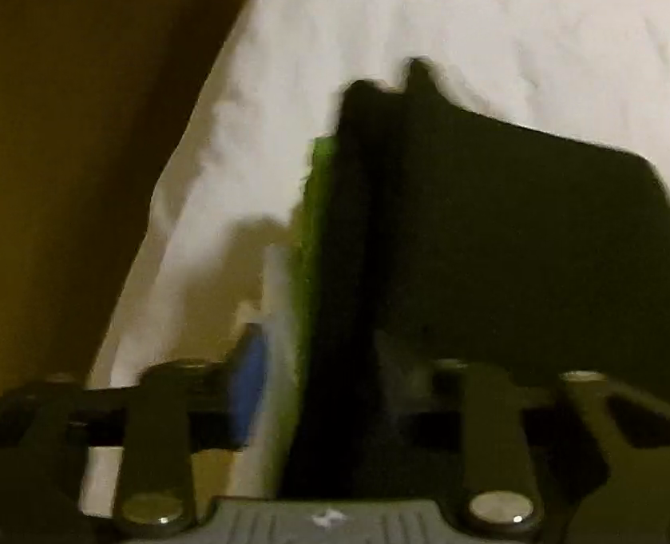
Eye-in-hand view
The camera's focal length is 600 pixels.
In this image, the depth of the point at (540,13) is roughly 0.68 m.
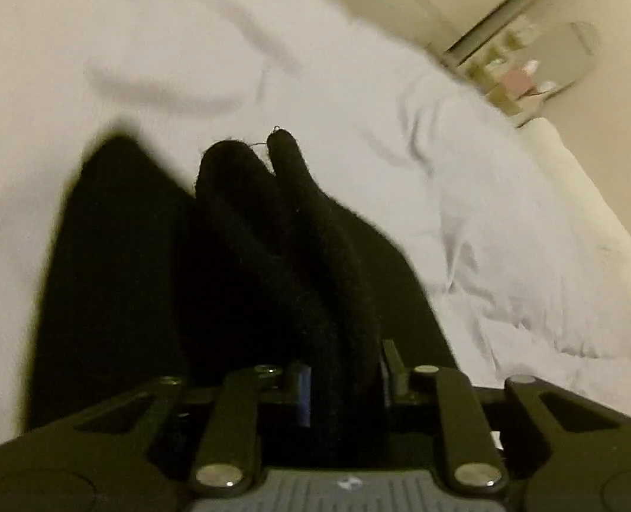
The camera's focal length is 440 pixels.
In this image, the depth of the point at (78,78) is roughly 0.26 m.
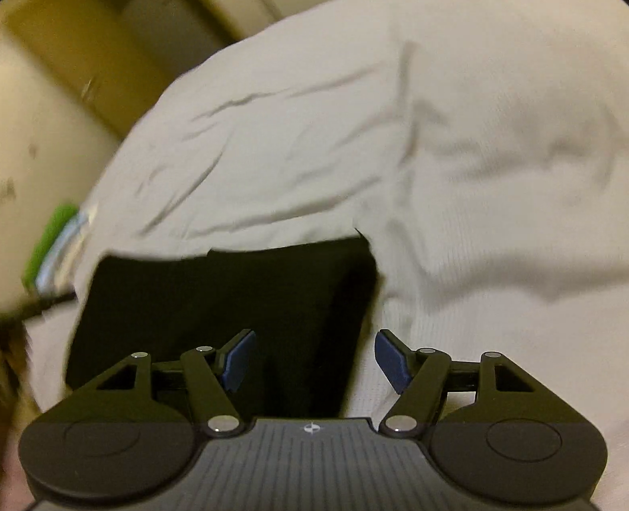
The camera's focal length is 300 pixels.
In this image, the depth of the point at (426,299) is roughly 0.17 m.
